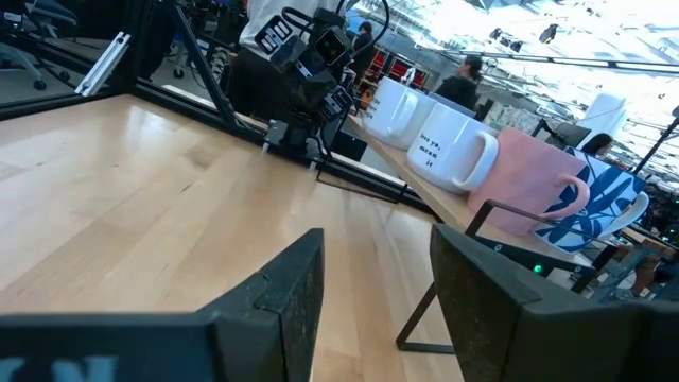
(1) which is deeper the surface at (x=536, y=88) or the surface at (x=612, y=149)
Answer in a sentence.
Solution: The surface at (x=536, y=88) is the farther one.
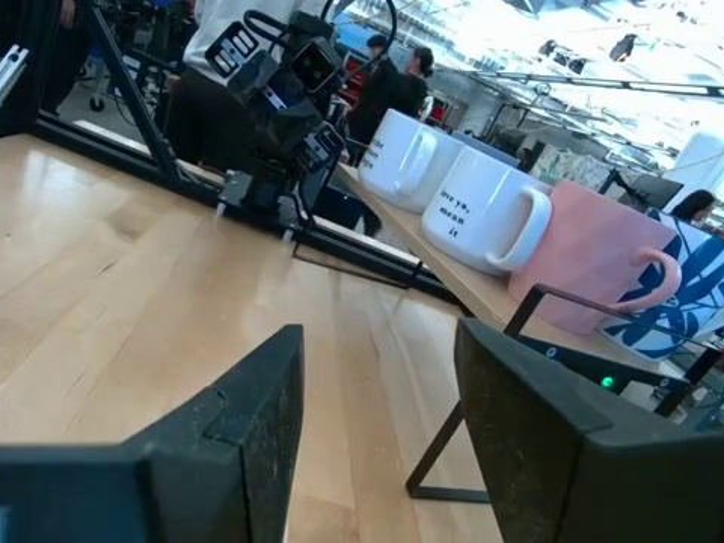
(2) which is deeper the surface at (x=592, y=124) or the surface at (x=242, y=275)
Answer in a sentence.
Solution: The surface at (x=592, y=124) is the farther one.
